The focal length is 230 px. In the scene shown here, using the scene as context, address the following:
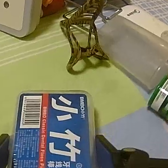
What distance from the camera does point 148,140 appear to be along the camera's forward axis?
185 millimetres

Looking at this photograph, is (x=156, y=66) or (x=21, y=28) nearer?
(x=156, y=66)

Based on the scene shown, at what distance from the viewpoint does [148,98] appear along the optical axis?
21.1 cm

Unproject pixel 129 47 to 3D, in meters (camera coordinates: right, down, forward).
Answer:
(0.045, -0.036, 0.227)

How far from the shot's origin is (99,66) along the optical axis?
230 millimetres

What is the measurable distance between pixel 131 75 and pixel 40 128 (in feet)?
0.39

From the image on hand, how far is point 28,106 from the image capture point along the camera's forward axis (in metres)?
0.15

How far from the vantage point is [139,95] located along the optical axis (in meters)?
0.21

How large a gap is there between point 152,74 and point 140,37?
0.05 metres

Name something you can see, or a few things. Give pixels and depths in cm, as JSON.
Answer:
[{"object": "blue floss-pick box", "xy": [54, 146], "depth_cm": 13.6}]

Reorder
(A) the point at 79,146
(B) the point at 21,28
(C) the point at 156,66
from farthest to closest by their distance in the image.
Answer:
(B) the point at 21,28 > (C) the point at 156,66 > (A) the point at 79,146

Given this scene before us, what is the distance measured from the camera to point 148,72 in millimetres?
208

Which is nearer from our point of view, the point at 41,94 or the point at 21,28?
the point at 41,94

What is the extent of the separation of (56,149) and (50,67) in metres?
0.11

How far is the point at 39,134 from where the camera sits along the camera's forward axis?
14.0 centimetres

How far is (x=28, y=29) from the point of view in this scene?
0.773 feet

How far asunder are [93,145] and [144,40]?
13.5 cm

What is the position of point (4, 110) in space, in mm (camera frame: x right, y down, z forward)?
(-68, 23, 192)
